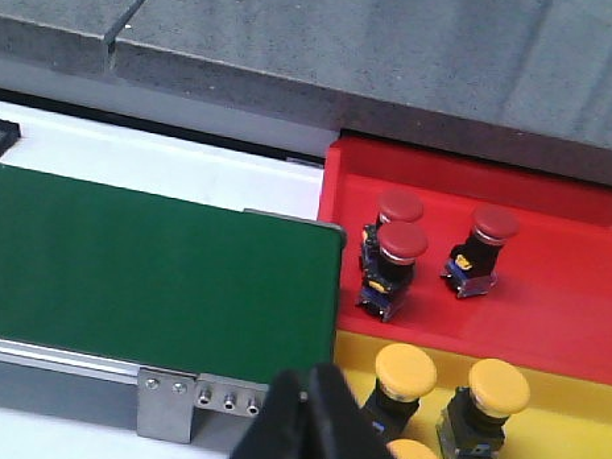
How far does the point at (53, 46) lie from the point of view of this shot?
about 23.6 inches
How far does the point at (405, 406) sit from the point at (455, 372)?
about 3.6 inches
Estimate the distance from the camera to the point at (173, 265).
about 16.9 inches
